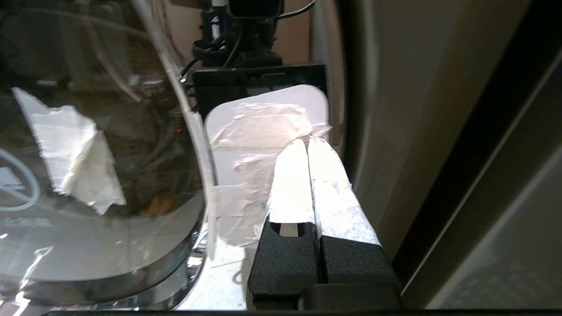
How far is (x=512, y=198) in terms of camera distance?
0.169m

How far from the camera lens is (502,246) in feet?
0.624

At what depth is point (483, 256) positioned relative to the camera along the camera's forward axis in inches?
8.02

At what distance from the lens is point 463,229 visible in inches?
7.96

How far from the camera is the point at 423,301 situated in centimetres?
25.6

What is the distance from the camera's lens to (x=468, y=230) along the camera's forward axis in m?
0.201

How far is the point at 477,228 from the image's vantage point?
0.195 m

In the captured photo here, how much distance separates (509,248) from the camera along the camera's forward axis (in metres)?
0.188

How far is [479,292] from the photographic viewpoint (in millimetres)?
223
